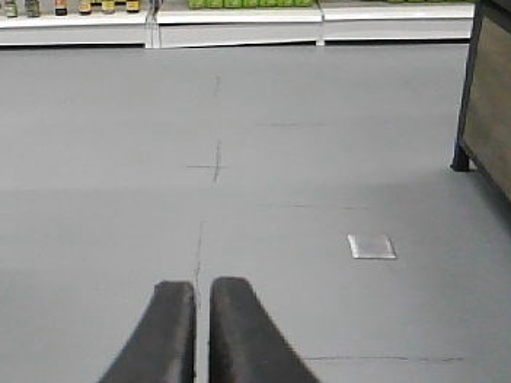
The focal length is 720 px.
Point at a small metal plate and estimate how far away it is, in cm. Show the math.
Pixel: (364, 245)
Opposite edges: (350, 246), (392, 246)
Span in pixels = 392 - 350 = 42 px
Actual span ≈ 11.3 cm
Depth = focal length · actual span / span in pixels = 720 · 11.3 / 42 = 193.7 cm
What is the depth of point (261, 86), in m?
3.276
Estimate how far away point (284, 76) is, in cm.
340.1
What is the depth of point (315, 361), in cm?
154.1
